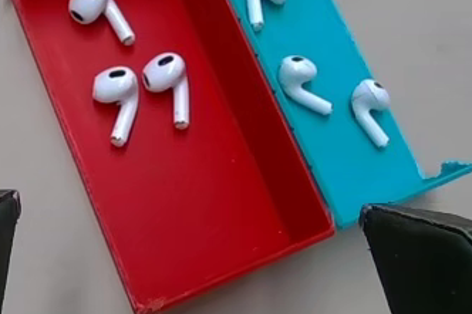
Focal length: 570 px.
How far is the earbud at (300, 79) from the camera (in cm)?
24.6
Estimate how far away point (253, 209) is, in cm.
22.7
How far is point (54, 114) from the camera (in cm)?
22.2
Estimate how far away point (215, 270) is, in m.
0.214
